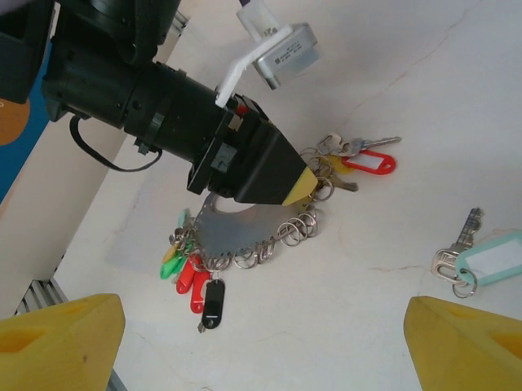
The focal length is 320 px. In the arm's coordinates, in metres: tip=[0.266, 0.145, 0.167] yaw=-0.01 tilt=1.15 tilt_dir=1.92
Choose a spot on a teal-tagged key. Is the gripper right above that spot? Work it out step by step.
Teal-tagged key: at (481, 256)
Going straight down, the gripper lands at: (418, 355)
Offset right in the picture ~ 0.051 m
Offset up in the picture ~ 0.053 m
Picture right, in the arm's axes = (cos(yaw), sin(yaw)) = (cos(-0.01), sin(-0.01)) = (1.000, -0.010)
Picture up, in the arm's axes = (-sin(yaw), cos(yaw)) = (0.010, 1.000)
Move = offset right * picture right + offset up * picture up = 0.051 * (1.000, -0.010) + 0.053 * (0.010, 1.000) = (0.052, 0.052) m
Goal = tip + move = (0.266, 0.145) + (0.052, 0.052) = (0.318, 0.197) m
Distance to move = sqrt(0.052**2 + 0.052**2) = 0.074 m
Lined up (within 0.02 m)? 0.074 >= 0.02, so no
